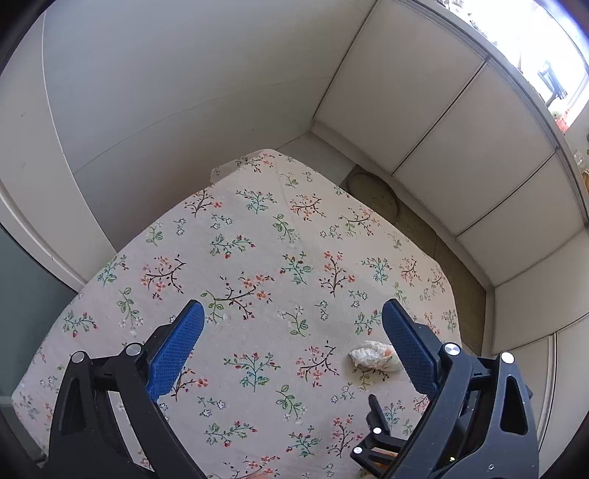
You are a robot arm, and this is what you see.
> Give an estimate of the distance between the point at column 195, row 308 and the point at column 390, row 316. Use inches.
About 3.7 in
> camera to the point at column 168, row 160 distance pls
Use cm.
About 36.8 cm
